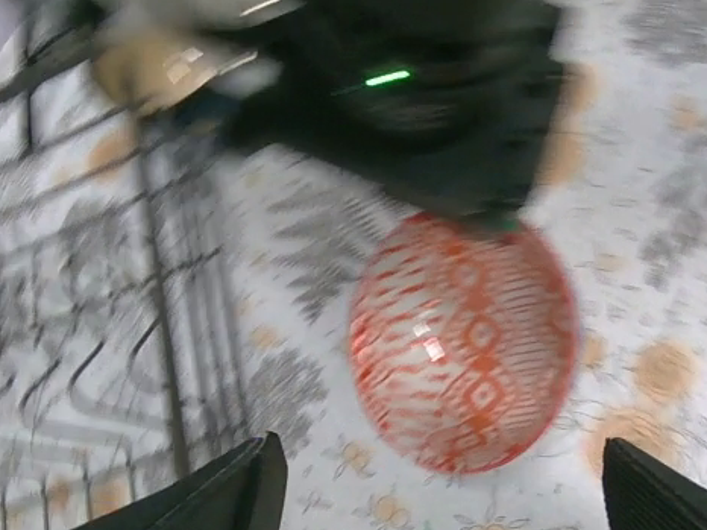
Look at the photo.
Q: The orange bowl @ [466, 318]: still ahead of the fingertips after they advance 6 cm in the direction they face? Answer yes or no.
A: Yes.
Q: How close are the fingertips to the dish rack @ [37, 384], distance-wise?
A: 397 mm.
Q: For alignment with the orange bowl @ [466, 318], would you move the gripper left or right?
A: Right.
